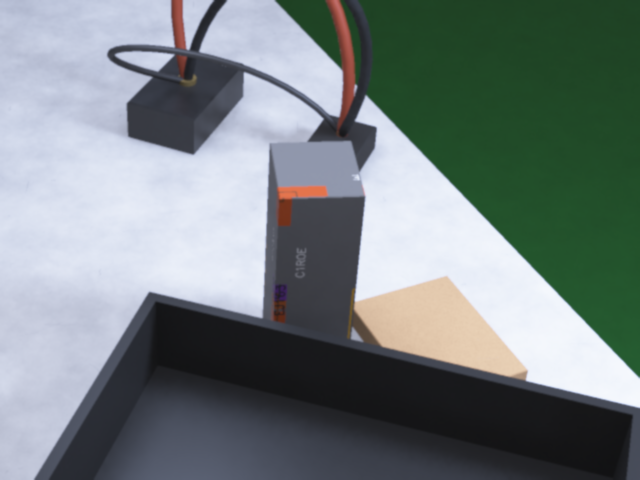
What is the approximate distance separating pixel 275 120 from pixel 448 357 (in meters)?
0.416

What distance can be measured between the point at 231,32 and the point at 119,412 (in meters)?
0.662

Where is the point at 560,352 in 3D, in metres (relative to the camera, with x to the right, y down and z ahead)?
(0.212, 0.099, 1.060)

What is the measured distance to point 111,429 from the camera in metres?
0.930

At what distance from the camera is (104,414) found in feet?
2.972

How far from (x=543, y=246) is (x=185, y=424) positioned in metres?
1.587

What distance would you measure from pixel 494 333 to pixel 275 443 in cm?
22.2

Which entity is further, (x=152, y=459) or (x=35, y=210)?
(x=35, y=210)

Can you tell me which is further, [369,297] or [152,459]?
[369,297]

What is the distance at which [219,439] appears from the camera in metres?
0.953

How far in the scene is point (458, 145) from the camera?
271.3 centimetres

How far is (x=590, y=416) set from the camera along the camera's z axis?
914 millimetres

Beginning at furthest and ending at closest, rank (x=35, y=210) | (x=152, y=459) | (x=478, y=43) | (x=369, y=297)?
(x=478, y=43), (x=35, y=210), (x=369, y=297), (x=152, y=459)

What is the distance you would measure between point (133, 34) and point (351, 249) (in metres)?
0.628

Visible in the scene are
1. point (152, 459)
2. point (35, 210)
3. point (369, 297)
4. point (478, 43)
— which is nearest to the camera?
point (152, 459)

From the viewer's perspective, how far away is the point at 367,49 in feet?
3.675

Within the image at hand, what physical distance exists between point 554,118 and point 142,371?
6.614ft

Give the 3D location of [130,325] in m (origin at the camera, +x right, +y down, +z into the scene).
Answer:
(-0.149, 0.067, 0.945)

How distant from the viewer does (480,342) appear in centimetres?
103.3

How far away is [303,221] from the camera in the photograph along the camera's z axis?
916 mm

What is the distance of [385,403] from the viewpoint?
3.170ft

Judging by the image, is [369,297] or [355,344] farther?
[369,297]

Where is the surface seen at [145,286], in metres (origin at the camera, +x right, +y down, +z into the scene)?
(-0.159, 0.042, 1.096)
